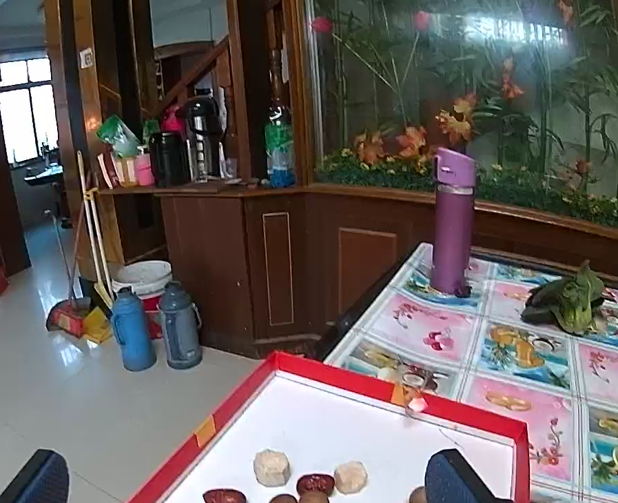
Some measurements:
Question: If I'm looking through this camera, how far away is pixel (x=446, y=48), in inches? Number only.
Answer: 51.7

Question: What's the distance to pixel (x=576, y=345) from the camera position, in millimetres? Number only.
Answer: 503

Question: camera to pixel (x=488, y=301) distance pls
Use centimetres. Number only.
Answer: 63.0

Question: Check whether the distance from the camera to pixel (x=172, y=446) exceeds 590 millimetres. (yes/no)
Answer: yes

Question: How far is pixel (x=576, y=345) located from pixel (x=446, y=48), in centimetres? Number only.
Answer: 116.4

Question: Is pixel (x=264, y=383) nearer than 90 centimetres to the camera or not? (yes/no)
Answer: yes

